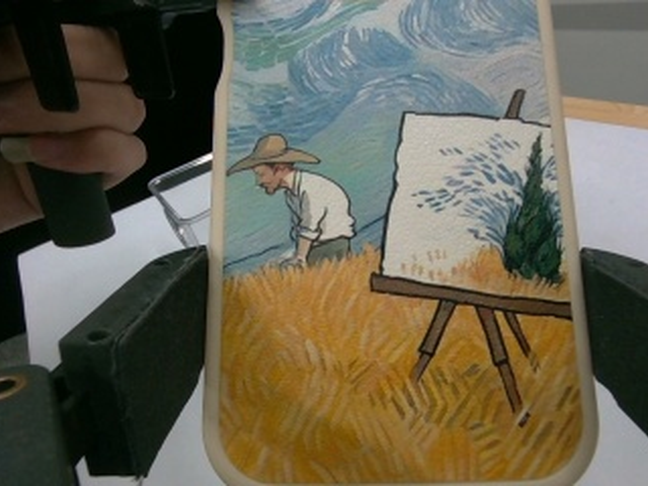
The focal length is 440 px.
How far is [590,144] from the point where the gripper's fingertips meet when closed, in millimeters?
347

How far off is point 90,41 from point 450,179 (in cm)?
13.6

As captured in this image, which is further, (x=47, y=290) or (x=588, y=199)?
(x=47, y=290)

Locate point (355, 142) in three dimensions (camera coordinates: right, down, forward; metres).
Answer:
(0.007, -0.021, 0.091)

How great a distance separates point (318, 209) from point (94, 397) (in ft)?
0.16

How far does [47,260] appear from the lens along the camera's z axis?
0.44 meters

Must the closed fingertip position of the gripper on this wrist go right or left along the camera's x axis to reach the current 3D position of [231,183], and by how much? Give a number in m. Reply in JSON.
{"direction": "left", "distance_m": 0.035}

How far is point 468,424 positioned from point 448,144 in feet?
0.18

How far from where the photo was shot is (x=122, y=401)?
64mm

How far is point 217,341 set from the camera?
3.41 inches

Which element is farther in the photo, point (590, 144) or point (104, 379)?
point (590, 144)

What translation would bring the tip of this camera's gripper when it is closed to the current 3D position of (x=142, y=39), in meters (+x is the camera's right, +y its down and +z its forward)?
(-0.076, -0.074, 0.038)

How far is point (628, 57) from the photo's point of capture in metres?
1.25

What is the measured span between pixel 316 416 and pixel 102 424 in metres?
0.03

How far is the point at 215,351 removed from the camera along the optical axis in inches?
3.40

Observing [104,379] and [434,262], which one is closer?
[104,379]

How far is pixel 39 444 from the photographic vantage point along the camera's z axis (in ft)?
0.17

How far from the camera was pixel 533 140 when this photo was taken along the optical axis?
0.09m

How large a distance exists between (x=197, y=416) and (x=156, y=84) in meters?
0.17

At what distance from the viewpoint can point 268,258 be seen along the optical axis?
0.09 metres

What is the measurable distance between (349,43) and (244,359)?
0.07 meters

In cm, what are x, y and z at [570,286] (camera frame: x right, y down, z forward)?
(4.7, 0.8, 8.1)

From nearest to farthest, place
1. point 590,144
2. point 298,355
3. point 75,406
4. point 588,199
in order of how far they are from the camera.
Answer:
point 75,406
point 298,355
point 588,199
point 590,144

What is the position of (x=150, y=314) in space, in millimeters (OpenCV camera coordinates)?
(-27, 11, 70)

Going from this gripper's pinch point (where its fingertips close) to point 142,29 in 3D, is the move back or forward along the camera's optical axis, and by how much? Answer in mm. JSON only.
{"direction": "forward", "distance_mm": 36}

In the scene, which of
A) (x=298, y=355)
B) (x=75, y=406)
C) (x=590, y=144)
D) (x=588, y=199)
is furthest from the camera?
(x=590, y=144)

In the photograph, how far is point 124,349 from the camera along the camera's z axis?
0.06 m
